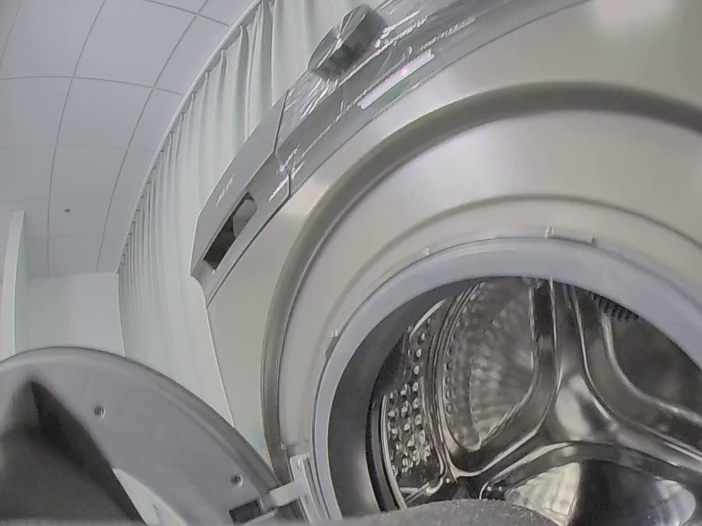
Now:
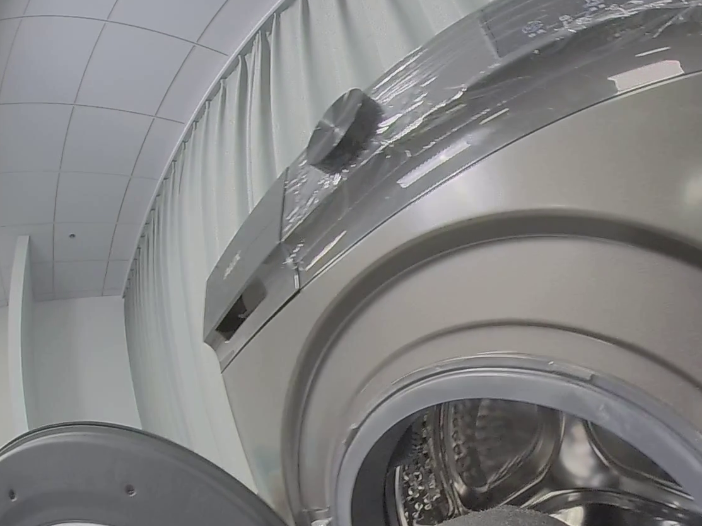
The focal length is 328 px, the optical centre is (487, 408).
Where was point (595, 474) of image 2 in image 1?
[591, 431]
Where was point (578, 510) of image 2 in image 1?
[574, 468]
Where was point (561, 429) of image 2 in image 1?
[558, 379]
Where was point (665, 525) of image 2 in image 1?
[663, 487]
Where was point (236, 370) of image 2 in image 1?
[221, 299]
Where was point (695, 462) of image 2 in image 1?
out of view
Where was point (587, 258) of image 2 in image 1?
[586, 128]
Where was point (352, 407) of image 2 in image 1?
[335, 315]
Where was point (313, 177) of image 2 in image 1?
[312, 87]
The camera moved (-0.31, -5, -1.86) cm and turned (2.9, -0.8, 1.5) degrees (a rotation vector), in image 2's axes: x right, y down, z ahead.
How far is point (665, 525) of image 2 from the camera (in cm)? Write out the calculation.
Match in image 1: (663, 487)
Lens distortion: too large to triangulate
Depth by eye ≈ 43.3 cm
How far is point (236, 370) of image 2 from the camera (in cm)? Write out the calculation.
Match in image 1: (221, 299)
Lens distortion: too large to triangulate
Depth by eye ≈ 29.0 cm
